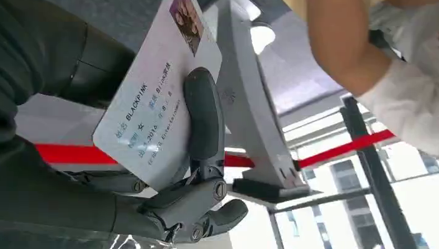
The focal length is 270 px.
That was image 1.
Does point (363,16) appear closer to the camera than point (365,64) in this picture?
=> yes
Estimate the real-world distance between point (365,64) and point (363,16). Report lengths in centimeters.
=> approx. 13 centimetres
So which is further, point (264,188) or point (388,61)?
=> point (264,188)
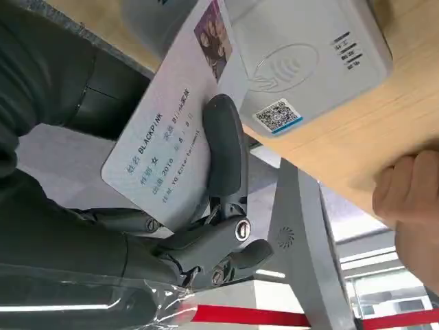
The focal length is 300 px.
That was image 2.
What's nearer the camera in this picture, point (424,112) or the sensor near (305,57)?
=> the sensor near (305,57)
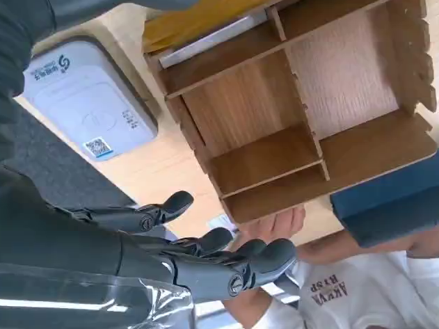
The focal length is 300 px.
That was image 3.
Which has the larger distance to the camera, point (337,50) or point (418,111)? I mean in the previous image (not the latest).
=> point (418,111)
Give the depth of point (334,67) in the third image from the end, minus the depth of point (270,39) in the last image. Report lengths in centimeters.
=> 32 centimetres
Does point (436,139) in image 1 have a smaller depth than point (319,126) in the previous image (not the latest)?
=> no
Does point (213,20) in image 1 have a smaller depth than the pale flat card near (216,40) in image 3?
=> no
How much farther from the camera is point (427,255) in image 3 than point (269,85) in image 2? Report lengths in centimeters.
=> 42 centimetres
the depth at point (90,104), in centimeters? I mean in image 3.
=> approx. 30 centimetres
